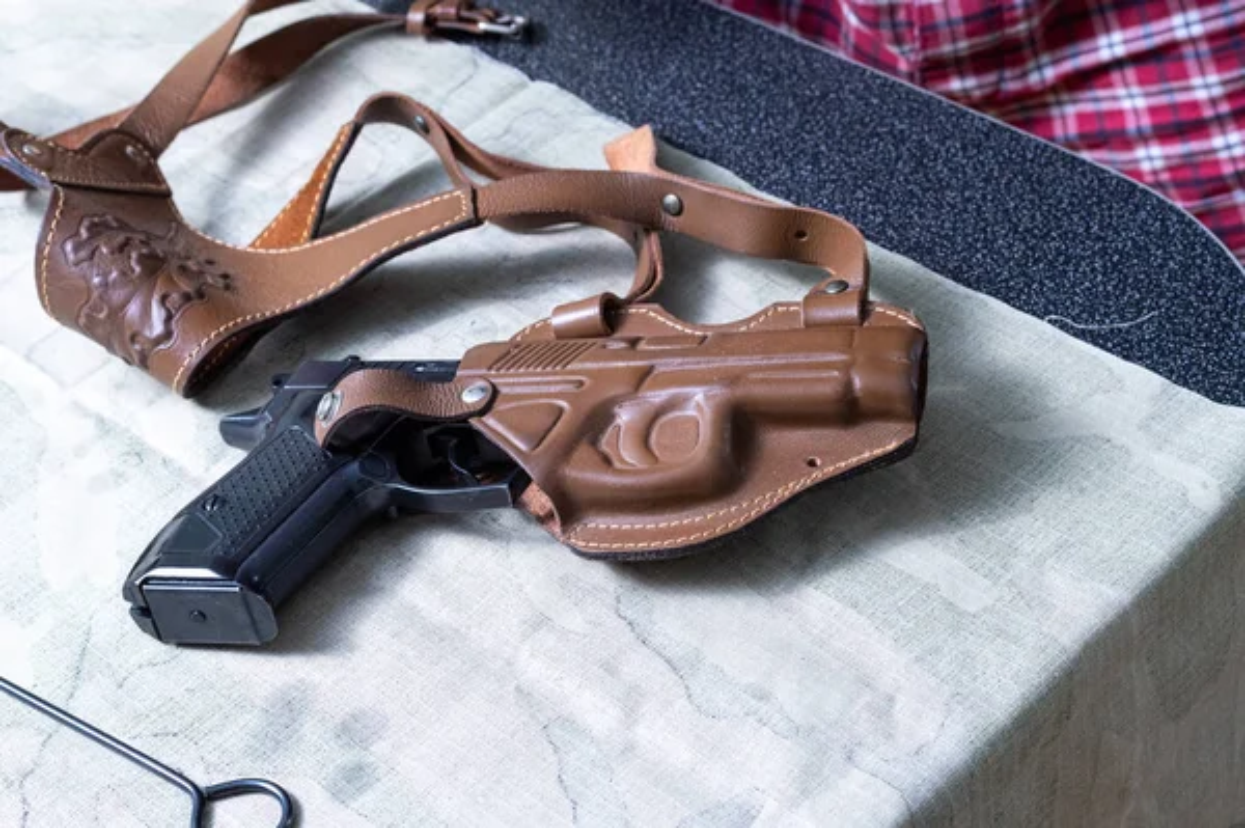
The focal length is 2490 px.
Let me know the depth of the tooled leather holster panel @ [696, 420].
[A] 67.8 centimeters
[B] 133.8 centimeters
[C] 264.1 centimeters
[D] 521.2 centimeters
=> A
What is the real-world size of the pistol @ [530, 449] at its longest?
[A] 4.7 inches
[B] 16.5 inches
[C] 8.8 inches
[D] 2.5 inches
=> C
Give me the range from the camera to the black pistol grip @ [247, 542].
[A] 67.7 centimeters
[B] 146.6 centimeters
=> A
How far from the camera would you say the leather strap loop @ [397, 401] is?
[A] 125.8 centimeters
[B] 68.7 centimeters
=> B
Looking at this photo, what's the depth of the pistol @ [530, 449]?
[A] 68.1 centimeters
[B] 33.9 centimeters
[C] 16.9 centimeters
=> A
